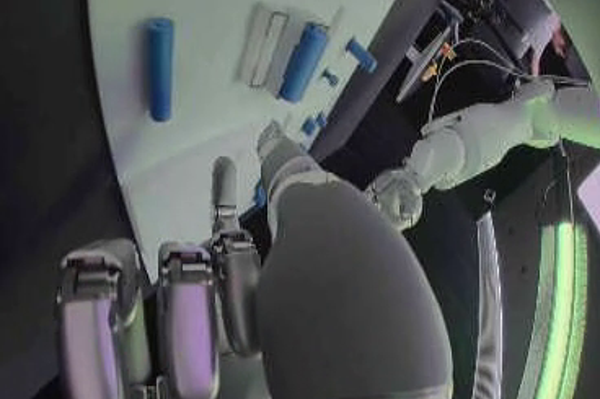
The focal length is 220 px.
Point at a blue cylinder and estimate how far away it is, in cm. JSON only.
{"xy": [158, 30], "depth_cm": 8.3}
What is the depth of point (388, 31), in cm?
32.5
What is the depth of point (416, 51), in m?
1.185
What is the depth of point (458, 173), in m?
0.314
